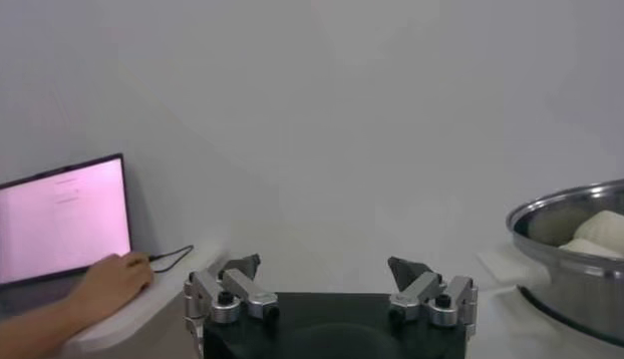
**Question:** Farther one, point [497, 155] or point [584, 215]?
(a) point [497, 155]
(b) point [584, 215]
**Answer:** a

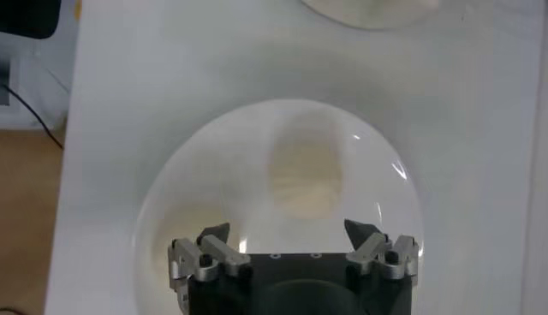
**Question:** Farther one, point [97, 12] or point [418, 139]?
(a) point [418, 139]
(b) point [97, 12]
**Answer:** a

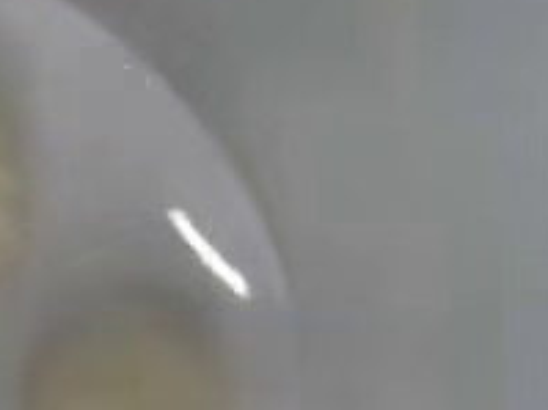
**Question:** Farther one, point [329, 251] or point [97, 400]?
(a) point [329, 251]
(b) point [97, 400]
**Answer:** a

